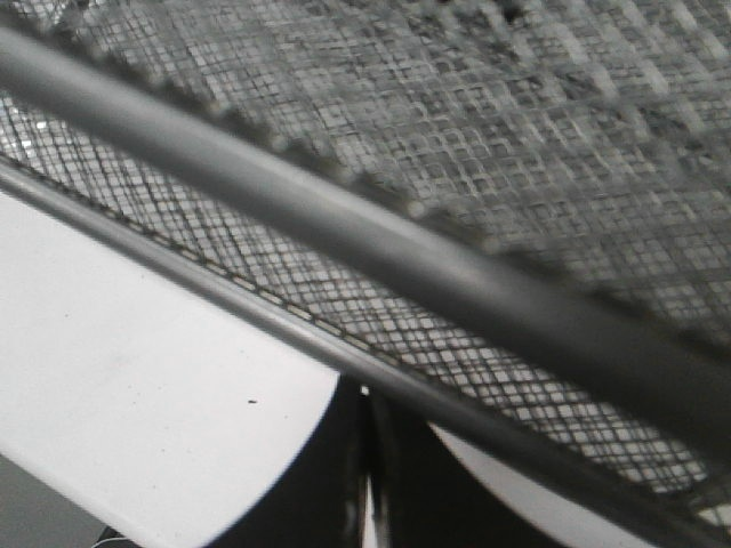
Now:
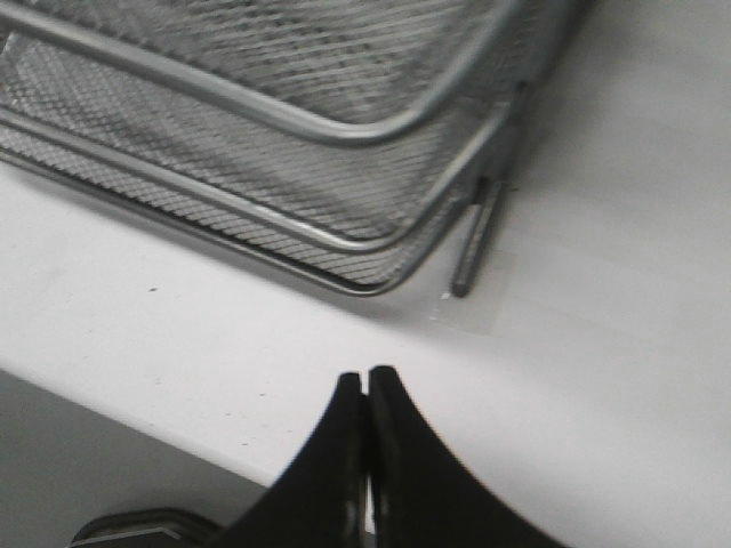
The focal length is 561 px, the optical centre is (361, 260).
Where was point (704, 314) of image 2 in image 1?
out of view
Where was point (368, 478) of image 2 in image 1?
on the gripper
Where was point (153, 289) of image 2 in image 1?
[253, 401]
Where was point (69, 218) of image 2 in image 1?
[142, 283]
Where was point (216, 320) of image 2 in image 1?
hidden
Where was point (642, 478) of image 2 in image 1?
out of view
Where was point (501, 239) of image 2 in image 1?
out of view
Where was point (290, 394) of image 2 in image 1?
out of view
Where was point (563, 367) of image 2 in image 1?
out of view
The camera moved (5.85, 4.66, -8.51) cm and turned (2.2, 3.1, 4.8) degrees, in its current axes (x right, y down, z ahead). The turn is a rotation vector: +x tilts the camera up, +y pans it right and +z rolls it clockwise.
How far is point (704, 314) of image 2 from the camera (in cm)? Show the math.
Match in image 1: out of view, so can't triangulate
Depth by eye: about 25.9 cm
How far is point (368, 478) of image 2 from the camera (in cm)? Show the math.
Match in image 1: it moves with the camera, so can't triangulate
Depth by eye: about 8.9 cm
